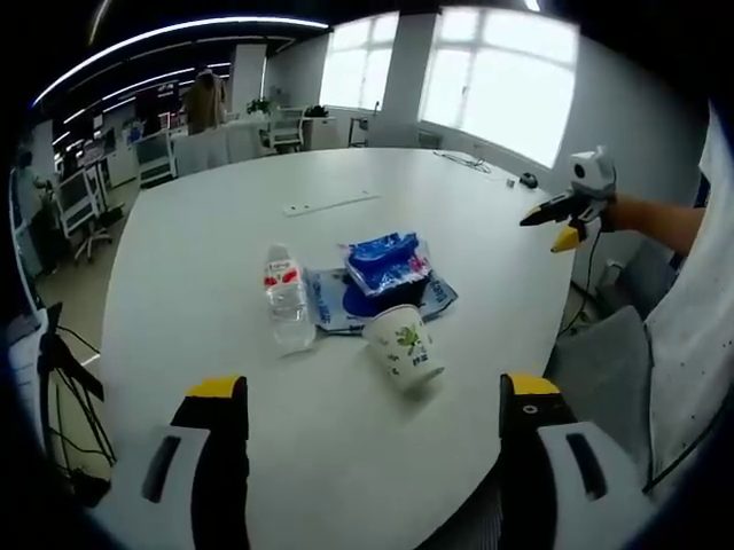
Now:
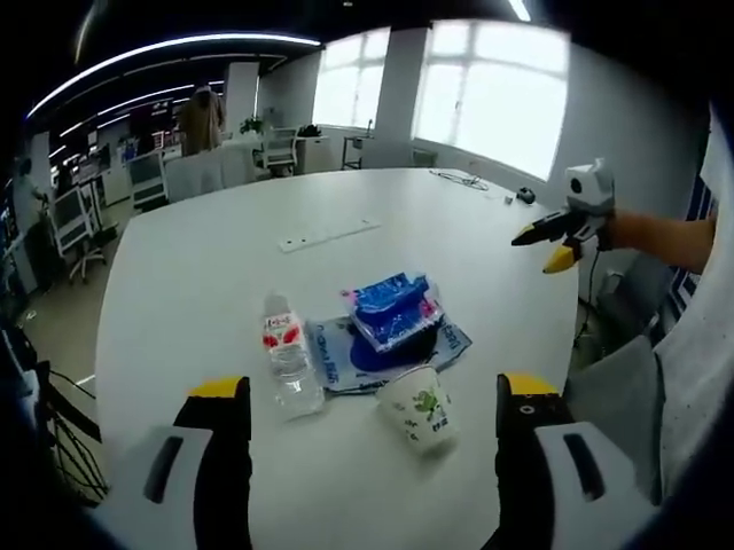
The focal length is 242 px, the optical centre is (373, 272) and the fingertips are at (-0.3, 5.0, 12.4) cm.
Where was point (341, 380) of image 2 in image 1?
[332, 321]
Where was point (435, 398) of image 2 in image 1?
[416, 334]
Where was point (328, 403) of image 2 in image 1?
[320, 342]
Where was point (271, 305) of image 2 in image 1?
[273, 253]
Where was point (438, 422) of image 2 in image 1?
[418, 356]
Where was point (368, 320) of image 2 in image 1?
[360, 267]
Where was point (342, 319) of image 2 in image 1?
[338, 270]
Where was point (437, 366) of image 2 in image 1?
[424, 315]
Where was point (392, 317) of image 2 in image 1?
[383, 268]
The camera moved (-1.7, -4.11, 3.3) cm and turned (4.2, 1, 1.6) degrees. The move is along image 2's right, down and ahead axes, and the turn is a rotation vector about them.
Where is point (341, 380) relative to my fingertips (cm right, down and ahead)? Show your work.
In image 1: (332, 321)
Lens distortion: too large to triangulate
Depth by eye ≈ 26.3 cm
Right of the camera ≈ -3.8 cm
Down from the camera ≈ 12.8 cm
From the fingertips = (right, down, depth) - fingertips = (-3.8, 12.8, 26.3) - (-0.3, 5.0, 12.4) = (-3.5, 7.8, 13.9) cm
Between the fingers? no
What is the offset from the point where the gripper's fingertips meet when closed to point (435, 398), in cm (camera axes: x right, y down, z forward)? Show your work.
In image 1: (416, 334)
Lens distortion: too large to triangulate
Depth by eye ≈ 20.8 cm
Right of the camera ≈ 6.0 cm
Down from the camera ≈ 12.3 cm
From the fingertips = (right, down, depth) - fingertips = (6.0, 12.3, 20.8) - (-0.3, 5.0, 12.4) = (6.3, 7.3, 8.4) cm
Between the fingers? no
